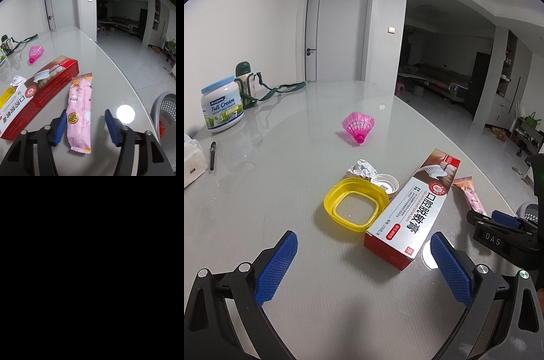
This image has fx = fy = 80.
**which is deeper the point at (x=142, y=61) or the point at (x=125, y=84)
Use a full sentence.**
Of the point at (x=142, y=61) and the point at (x=125, y=84), the one sitting further away is the point at (x=142, y=61).

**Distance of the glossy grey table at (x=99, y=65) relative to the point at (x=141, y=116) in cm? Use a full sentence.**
The Euclidean distance from the point at (x=141, y=116) to the glossy grey table at (x=99, y=65) measures 15.6 centimeters.

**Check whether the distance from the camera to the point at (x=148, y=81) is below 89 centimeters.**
Nope

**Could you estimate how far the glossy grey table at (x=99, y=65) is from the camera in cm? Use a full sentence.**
The glossy grey table at (x=99, y=65) has a depth from the camera of 21.0 centimeters.

